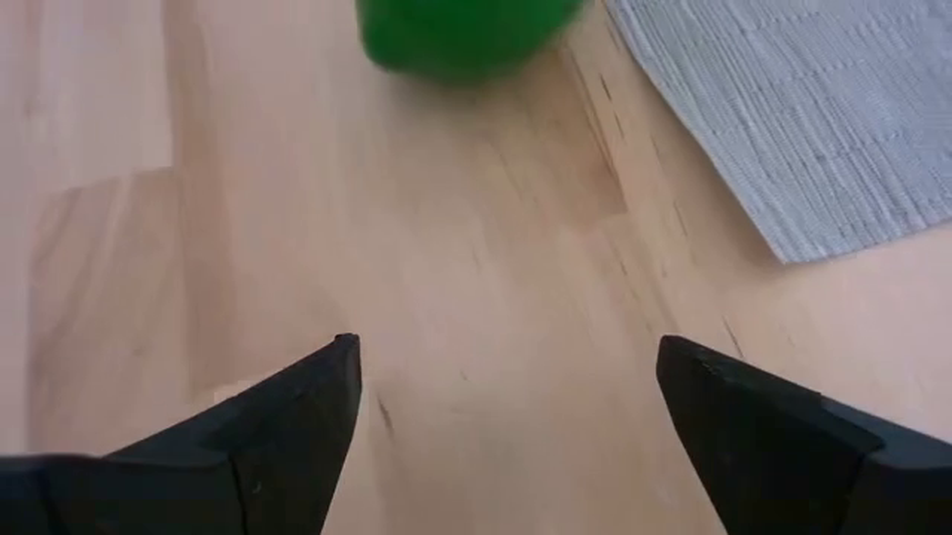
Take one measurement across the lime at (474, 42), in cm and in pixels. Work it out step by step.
Physical size ≈ 5.9 cm
Edge pixels: (362, 42), (549, 42)
Size in the image = 549 - 362 = 187 px
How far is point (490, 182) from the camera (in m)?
0.15
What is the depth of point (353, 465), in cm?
12.6
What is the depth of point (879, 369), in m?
0.13
